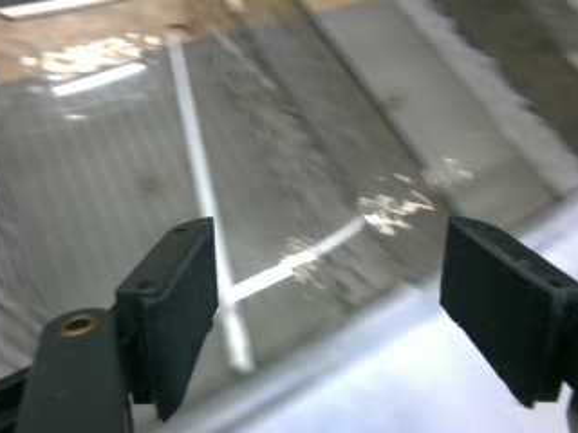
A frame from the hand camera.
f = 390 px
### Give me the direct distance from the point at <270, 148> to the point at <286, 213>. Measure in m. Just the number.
0.05

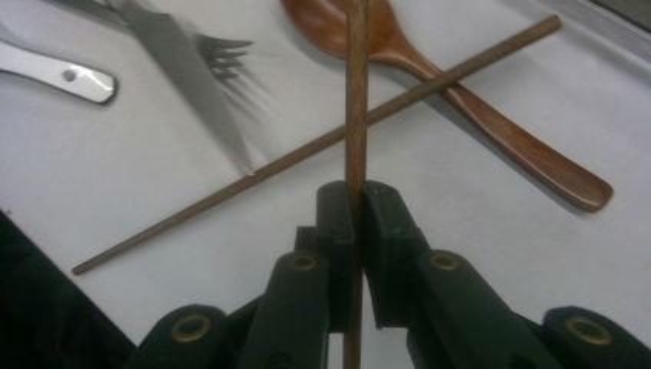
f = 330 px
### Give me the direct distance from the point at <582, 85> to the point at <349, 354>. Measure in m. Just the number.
0.16

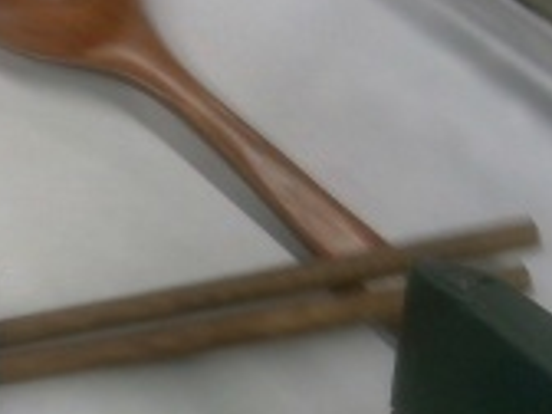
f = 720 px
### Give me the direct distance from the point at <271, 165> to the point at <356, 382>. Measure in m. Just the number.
0.05

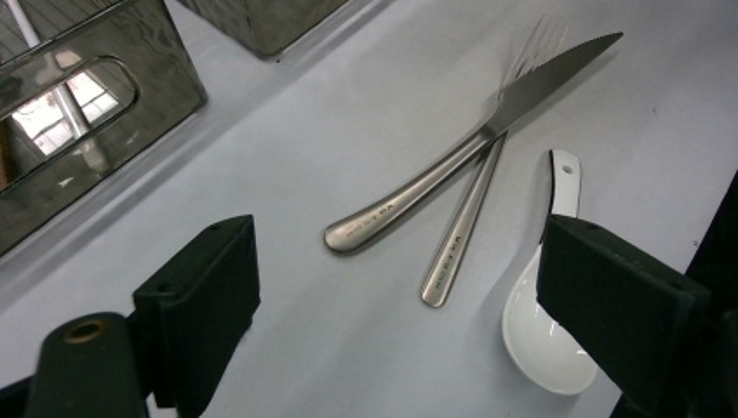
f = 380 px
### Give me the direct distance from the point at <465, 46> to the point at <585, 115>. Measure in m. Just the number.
0.09

